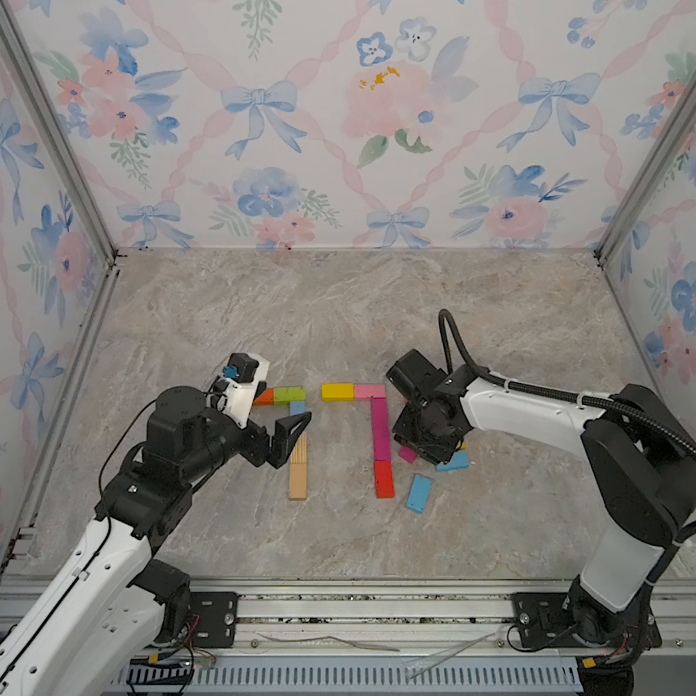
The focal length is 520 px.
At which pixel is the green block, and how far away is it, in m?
(282, 395), 0.983 m
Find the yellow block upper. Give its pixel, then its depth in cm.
(330, 392), 98.9 cm
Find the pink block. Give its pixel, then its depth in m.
(363, 392), 0.991 m
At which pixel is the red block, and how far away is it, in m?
(385, 485), 0.886 m
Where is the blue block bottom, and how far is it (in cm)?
(418, 498), 86.6 cm
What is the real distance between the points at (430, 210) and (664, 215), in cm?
47.8
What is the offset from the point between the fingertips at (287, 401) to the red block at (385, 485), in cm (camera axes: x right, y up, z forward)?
15.8, -16.5, 12.0
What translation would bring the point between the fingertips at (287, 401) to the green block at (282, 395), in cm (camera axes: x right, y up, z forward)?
-2.6, -2.9, 21.7
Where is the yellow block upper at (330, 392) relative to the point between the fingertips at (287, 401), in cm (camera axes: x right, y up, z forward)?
6.5, -2.4, 22.3
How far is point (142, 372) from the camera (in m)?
1.029
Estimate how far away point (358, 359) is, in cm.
104.8
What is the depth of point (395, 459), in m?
0.915
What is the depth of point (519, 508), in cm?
86.6
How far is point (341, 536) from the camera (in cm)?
83.5
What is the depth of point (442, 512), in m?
0.864
